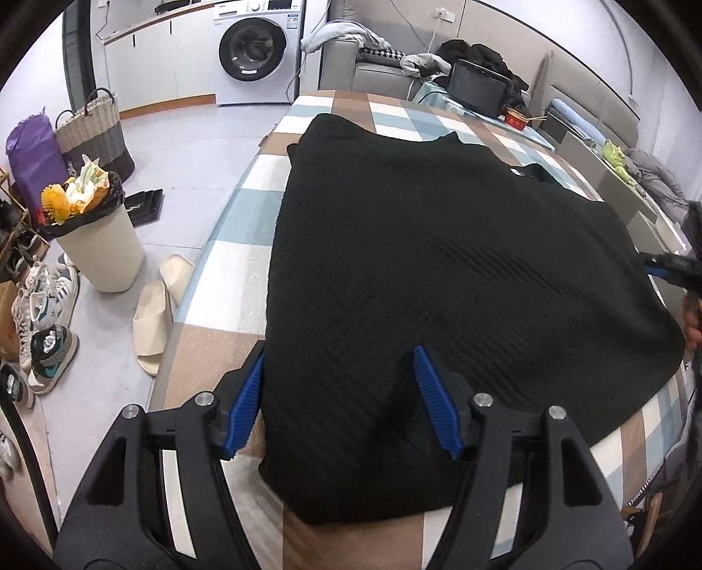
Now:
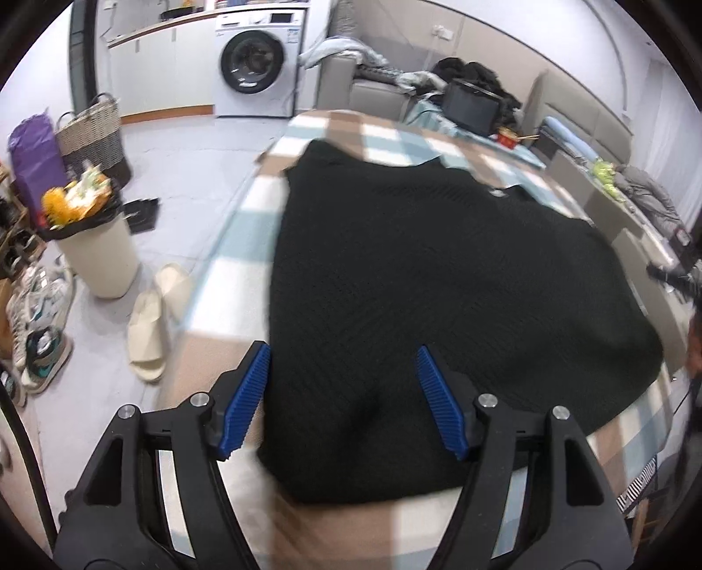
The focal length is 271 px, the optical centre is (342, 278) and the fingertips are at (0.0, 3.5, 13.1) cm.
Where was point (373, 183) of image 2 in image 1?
[382, 159]
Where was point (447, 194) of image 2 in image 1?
[462, 172]
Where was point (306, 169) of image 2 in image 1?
[312, 144]
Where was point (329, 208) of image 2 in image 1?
[337, 183]
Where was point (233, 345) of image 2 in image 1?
[231, 339]
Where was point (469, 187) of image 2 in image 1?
[486, 164]
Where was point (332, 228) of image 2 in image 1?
[341, 205]
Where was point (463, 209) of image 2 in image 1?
[480, 188]
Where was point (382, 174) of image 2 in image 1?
[393, 149]
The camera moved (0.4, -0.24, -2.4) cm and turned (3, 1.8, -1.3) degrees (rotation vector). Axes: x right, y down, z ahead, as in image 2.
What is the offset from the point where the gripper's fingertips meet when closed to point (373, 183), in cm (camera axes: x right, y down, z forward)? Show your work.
Match in image 1: (382, 159)
Lens distortion: small
Corrected for the turn = (382, 159) rotated by (-3, -1.8, 1.3) degrees = (375, 177)
Disparity in y = 177 - 183 = -6 px, too small to triangulate
Estimated depth ≈ 27.6 cm
Right of the camera ≈ 3.3 cm
Down from the camera ≈ -10.2 cm
Offset = (right, down, depth) - fingertips = (3.3, -10.2, 27.6) - (0.0, 3.5, 13.1) = (3.3, -13.7, 14.5) cm
If I closed now, would that point be between the fingertips? no
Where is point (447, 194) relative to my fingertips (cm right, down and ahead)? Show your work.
Match in image 1: (462, 172)
Lens distortion: too large to triangulate
Estimated depth ≈ 28.1 cm
Right of the camera ≈ 12.0 cm
Down from the camera ≈ -9.6 cm
Offset = (right, down, depth) - fingertips = (12.0, -9.6, 28.1) - (0.0, 3.5, 13.1) = (12.0, -13.1, 15.0) cm
If I closed now, would that point be between the fingertips? no
